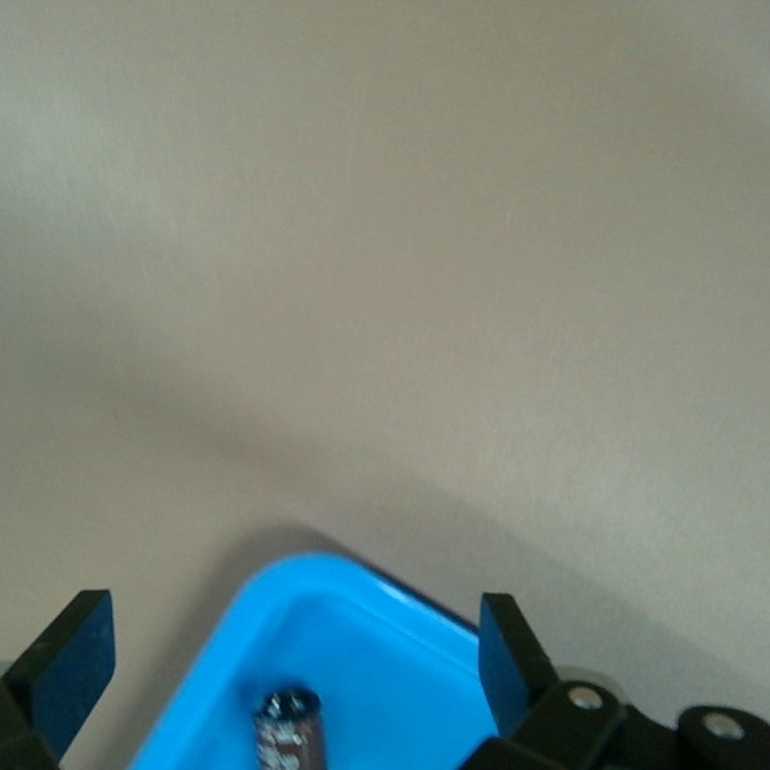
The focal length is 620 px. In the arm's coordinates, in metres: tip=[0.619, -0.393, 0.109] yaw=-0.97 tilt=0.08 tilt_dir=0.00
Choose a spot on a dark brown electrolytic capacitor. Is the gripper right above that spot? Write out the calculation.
Dark brown electrolytic capacitor: at (289, 722)
Where the gripper would land: (301, 526)
Offset right in the picture ≈ -0.006 m
Offset up in the picture ≈ -0.073 m
Picture right, in the arm's axes = (cos(yaw), sin(yaw)) = (cos(-0.97), sin(-0.97)) = (0.565, -0.825)
Picture up, in the arm's axes = (-sin(yaw), cos(yaw)) = (0.825, 0.565)
Move = offset right · picture right + offset up · picture up = -0.006 · (0.565, -0.825) + (-0.073) · (0.825, 0.565) = (-0.064, -0.036) m
Target = tip + move = (0.619, -0.393) + (-0.064, -0.036) = (0.555, -0.429) m
Distance to move = √((-0.064)² + (-0.036)²) = 0.073 m
Lined up (within 0.02 m)? 0.073 ≥ 0.02, so no
